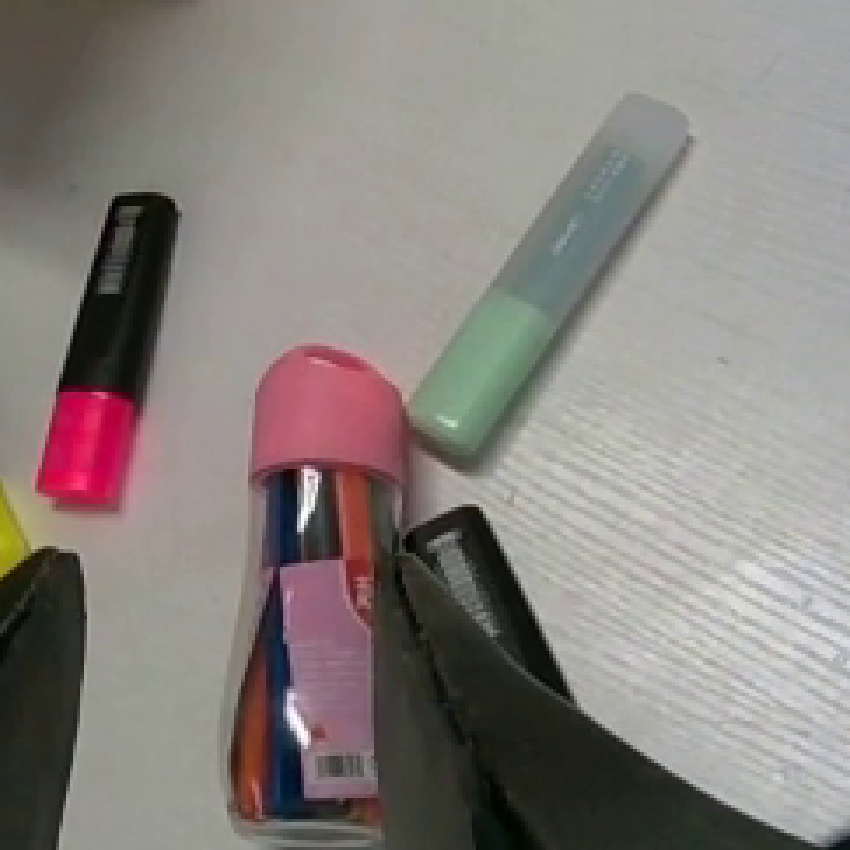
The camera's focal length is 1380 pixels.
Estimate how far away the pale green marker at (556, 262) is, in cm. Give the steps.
Actual size ≈ 12.0 cm
Edge pixels: (431, 446), (663, 105)
Apparent size = √((663 − 431)² + (446 − 105)²) = 412 px
Distance = focal length × actual size / apparent size = 1380 × 12.0 / 412 = 40.2 cm
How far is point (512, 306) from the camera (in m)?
0.383
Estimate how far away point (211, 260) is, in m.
0.448
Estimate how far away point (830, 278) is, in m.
0.367
